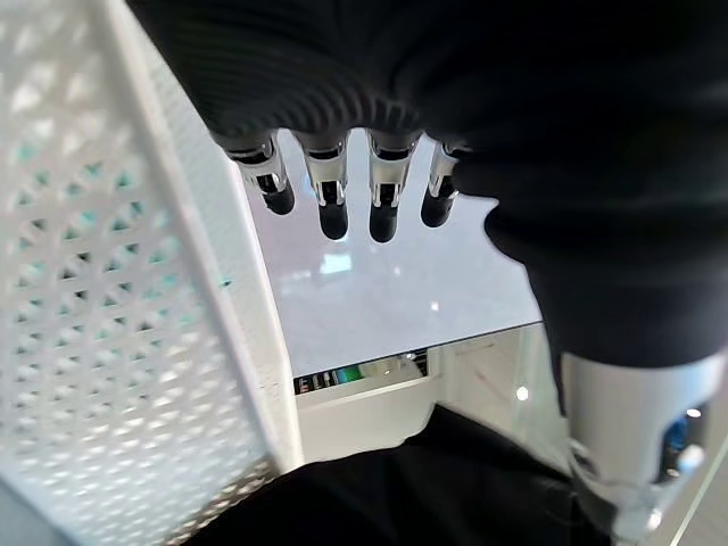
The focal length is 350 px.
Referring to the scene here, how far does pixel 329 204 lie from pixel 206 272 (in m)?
0.067

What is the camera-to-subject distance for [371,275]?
0.778 metres

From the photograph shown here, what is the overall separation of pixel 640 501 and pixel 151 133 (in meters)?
0.205

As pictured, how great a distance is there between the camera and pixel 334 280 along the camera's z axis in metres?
0.758

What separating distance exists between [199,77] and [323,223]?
102 mm

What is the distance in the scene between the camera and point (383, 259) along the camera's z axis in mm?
771

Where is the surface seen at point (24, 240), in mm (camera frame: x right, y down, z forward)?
(-146, -23, 150)

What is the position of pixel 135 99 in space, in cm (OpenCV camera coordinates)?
(-9.4, -7.8, 14.3)

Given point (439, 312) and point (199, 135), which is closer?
point (199, 135)

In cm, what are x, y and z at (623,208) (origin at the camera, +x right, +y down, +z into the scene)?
(3.7, -1.3, 5.2)

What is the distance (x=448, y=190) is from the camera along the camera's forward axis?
16.1 centimetres

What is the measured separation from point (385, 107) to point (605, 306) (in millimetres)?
58

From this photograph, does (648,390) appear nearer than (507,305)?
Yes

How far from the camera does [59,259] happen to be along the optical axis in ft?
0.505

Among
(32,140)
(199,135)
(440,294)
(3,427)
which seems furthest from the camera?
(440,294)

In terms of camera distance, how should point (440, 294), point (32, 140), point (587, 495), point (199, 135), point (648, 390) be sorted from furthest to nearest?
point (440, 294)
point (199, 135)
point (32, 140)
point (587, 495)
point (648, 390)

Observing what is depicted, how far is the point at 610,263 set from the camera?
0.186ft

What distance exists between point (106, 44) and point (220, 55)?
0.344ft

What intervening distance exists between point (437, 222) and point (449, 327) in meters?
0.729

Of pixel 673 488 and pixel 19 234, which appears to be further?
pixel 19 234

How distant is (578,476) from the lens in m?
0.099

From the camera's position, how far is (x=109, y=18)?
0.127 metres

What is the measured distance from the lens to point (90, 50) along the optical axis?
0.130 m
